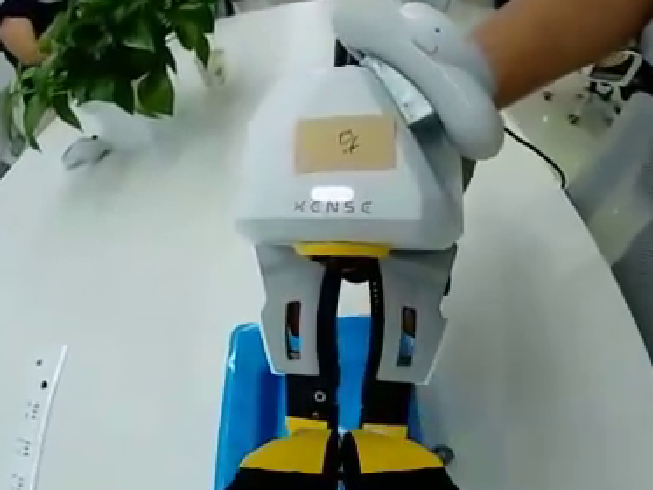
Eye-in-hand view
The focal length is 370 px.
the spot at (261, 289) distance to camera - 33.8cm
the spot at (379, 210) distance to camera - 8.5cm
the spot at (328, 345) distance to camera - 16.4cm
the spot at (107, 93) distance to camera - 41.6cm
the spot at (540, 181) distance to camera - 39.4cm
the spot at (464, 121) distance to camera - 8.3cm
